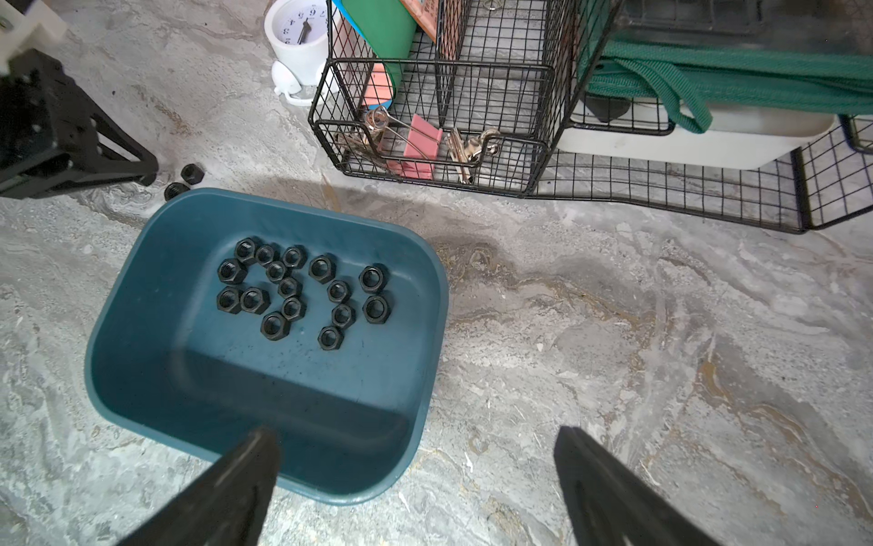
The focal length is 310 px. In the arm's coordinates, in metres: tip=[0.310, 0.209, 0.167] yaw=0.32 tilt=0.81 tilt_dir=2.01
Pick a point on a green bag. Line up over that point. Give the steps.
Green bag: at (695, 76)
Spot straight below the gripper: (445, 408)
Gap right in the picture ≈ 0.158 m
Gap up in the picture ≈ 0.179 m
Picture right, in the arm's axes = (cos(yaw), sin(yaw)) = (cos(0.32), sin(0.32)) = (0.949, 0.315)
Picture up, in the arm's axes = (-sin(yaw), cos(yaw)) = (-0.315, 0.949)
Move = gap right × picture right + gap up × picture up = 0.158 × (0.949, 0.315) + 0.179 × (-0.315, 0.949) = (0.094, 0.220) m
Goal = tip + move = (0.310, 0.209) + (0.094, 0.220) = (0.404, 0.429) m
Length of the move = √(0.094² + 0.220²) = 0.239 m
Lined up before the move (within 0.02 m)? 0.239 ≥ 0.02, so no
